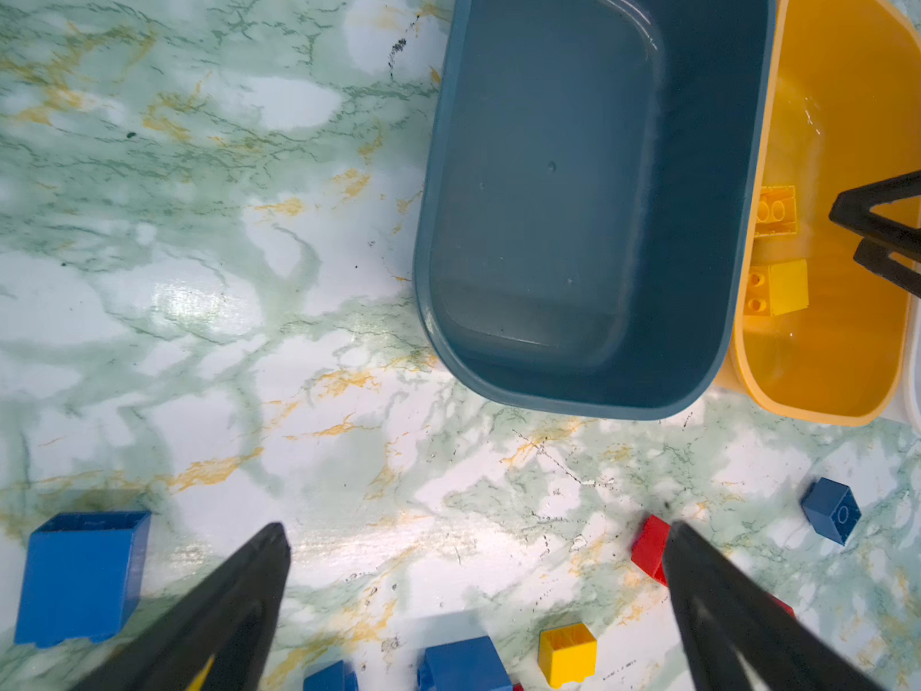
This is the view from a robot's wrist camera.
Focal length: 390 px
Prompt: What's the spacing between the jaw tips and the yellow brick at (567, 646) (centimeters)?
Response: 19.6cm.

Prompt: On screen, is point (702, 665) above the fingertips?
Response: No.

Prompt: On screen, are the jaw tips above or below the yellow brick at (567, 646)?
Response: Above.

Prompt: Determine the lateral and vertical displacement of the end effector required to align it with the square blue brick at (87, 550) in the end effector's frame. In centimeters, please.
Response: 14.8cm left, 5.4cm down.

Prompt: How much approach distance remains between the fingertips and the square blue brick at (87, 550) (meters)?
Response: 0.037m.

